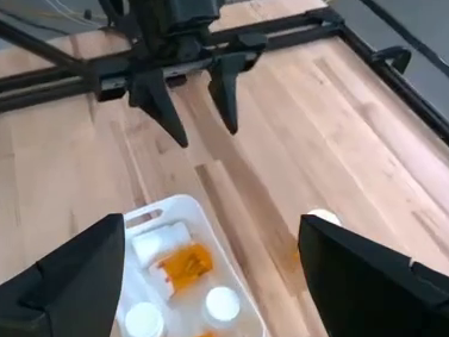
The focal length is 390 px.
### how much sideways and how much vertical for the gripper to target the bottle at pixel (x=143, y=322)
4.9 cm left; 23.7 cm down

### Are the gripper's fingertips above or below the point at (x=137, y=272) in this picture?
above

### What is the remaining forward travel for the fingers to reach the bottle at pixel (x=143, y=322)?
21.8 cm

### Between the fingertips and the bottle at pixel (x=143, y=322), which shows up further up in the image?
the fingertips

